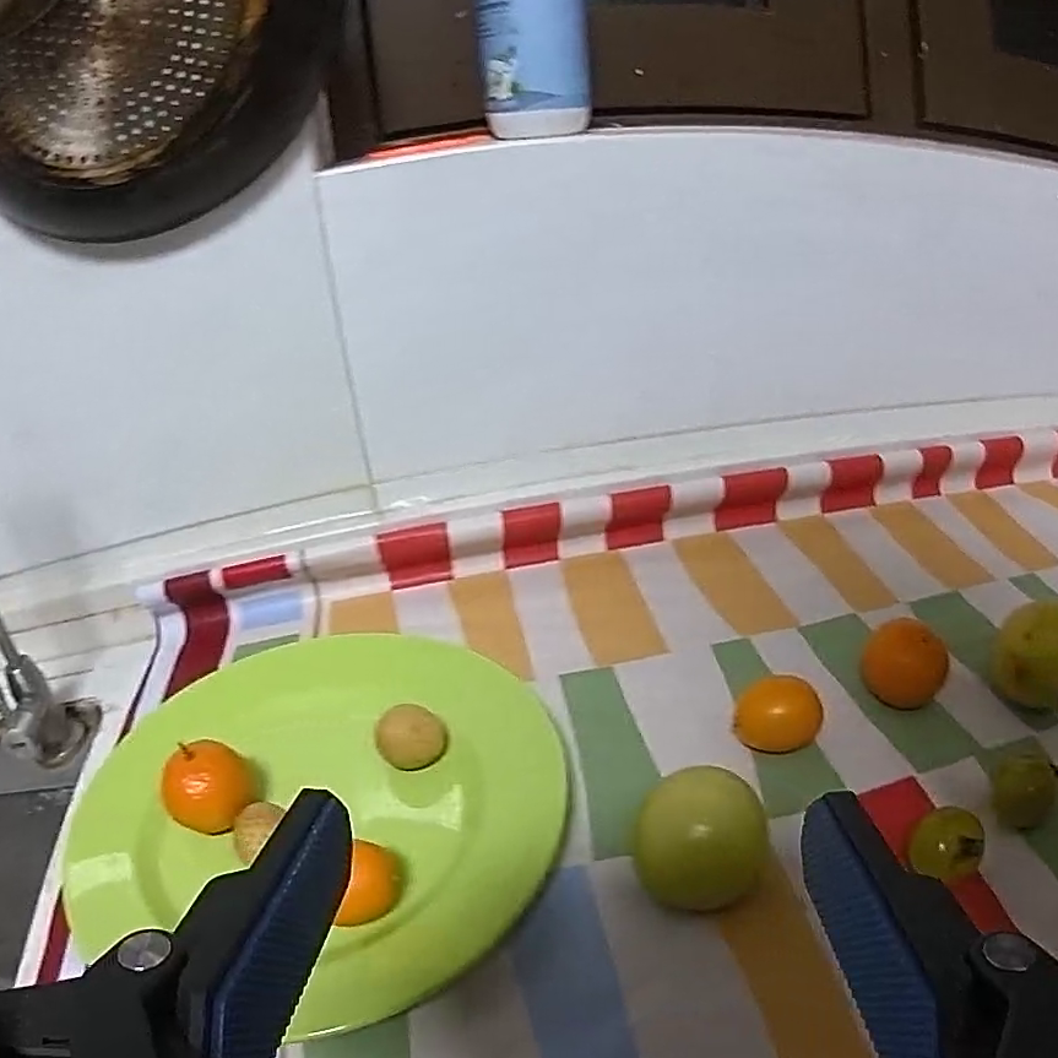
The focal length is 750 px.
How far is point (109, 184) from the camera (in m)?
0.276
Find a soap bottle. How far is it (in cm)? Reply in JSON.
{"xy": [531, 6], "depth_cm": 31.0}
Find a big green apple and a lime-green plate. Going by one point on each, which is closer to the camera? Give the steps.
Big green apple: pixel (700, 836), depth ≈ 23.3 cm
Lime-green plate: pixel (464, 754), depth ≈ 31.5 cm
Depths: 23.3 < 31.5
Closer to the camera: big green apple
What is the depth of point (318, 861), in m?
0.099
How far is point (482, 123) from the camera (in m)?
0.393
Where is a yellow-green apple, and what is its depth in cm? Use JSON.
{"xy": [1037, 652], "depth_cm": 28.8}
